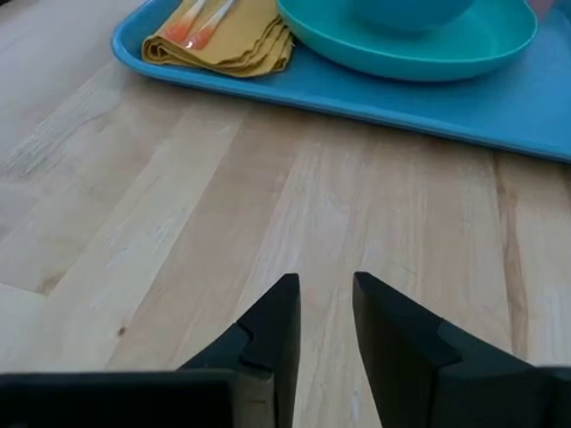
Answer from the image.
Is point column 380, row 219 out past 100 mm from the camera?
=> Yes.
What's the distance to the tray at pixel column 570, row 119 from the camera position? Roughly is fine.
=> 315 mm.
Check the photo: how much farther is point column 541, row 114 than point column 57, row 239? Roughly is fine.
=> 96 mm.
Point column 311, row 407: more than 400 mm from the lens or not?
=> No.
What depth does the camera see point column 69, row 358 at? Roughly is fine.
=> 180 mm.
